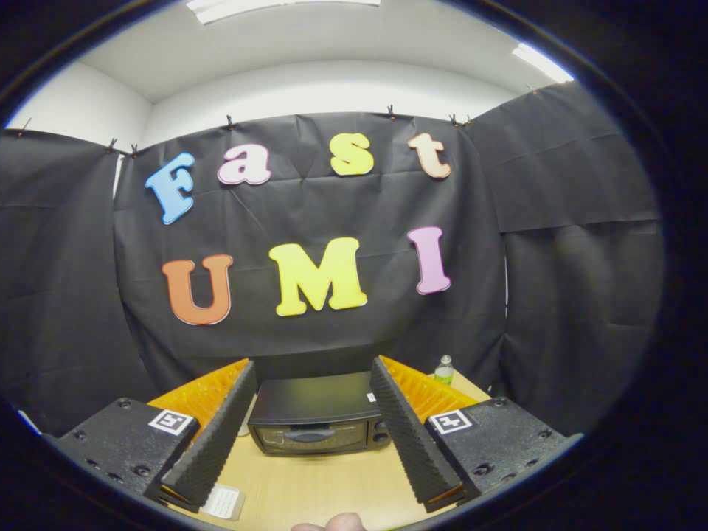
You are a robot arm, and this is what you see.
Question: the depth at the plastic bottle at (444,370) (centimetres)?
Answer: 61 cm, roughly.

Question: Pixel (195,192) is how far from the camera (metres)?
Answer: It's about 0.82 m away.

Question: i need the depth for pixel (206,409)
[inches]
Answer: 3 in from the camera.

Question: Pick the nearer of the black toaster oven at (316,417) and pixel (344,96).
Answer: I'd say the black toaster oven at (316,417).

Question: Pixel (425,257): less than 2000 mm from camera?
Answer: yep

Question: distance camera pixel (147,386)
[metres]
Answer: 0.61 m, roughly.

